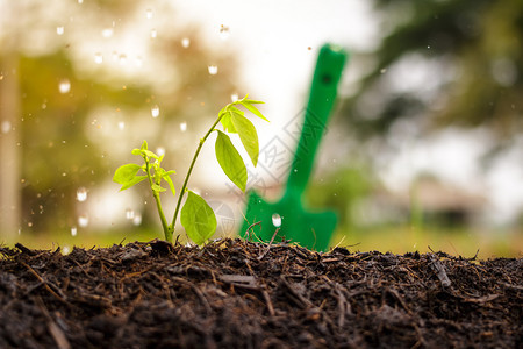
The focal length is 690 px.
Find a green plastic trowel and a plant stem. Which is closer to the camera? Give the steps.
Green plastic trowel: at (302, 168), depth ≈ 61.9 cm
Plant stem: at (190, 172), depth ≈ 47.0 cm
Depths: 47.0 < 61.9
Closer: plant stem
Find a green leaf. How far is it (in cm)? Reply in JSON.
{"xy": [230, 161], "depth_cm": 46.9}
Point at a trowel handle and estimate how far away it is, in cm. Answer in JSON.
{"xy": [316, 114], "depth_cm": 61.7}
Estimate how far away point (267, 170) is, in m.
0.611
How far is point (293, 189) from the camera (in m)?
0.623
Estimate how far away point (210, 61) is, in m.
0.664
